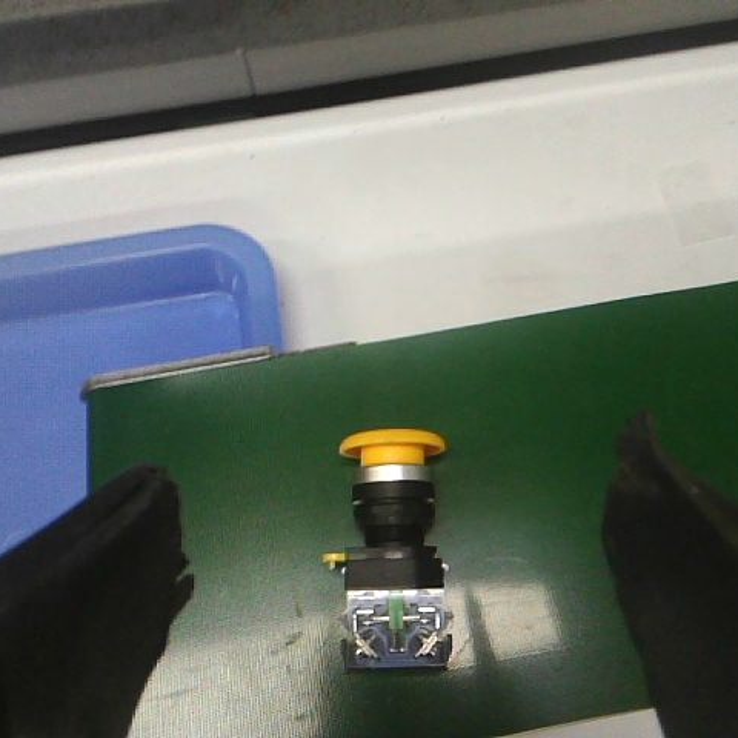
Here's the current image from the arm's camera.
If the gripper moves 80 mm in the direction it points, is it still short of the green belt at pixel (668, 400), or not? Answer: Yep.
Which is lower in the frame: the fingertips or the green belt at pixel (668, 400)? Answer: The fingertips.
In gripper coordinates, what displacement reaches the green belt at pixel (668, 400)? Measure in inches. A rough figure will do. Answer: right by 4, down by 2, forward by 6
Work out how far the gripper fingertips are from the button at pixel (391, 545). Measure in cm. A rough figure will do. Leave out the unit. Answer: 14
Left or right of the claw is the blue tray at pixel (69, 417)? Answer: left
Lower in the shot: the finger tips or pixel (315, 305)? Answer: The finger tips.
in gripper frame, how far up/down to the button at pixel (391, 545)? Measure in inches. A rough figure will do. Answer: down by 3
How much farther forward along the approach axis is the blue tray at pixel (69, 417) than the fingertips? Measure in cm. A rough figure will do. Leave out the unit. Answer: 23
